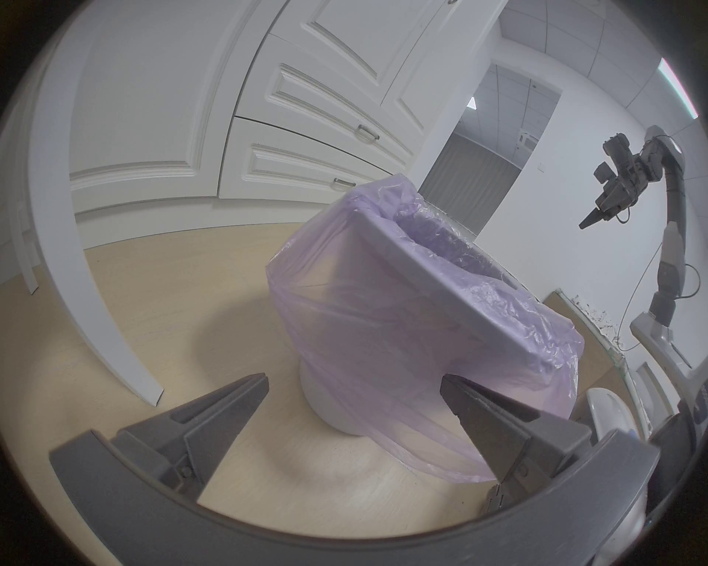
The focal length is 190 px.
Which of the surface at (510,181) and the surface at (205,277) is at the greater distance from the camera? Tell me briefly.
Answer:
The surface at (510,181), by depth.
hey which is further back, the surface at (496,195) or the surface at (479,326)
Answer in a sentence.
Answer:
The surface at (496,195) sits farther back.
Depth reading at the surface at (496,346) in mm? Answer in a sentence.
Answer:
It's roughly 65mm from the lens.
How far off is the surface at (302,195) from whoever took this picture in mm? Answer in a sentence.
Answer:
The depth is 537mm.
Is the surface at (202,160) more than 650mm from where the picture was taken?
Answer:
No
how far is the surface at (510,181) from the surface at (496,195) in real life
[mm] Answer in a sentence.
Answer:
I get 631mm.
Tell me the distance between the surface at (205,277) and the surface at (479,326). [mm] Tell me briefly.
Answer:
Close to 391mm.
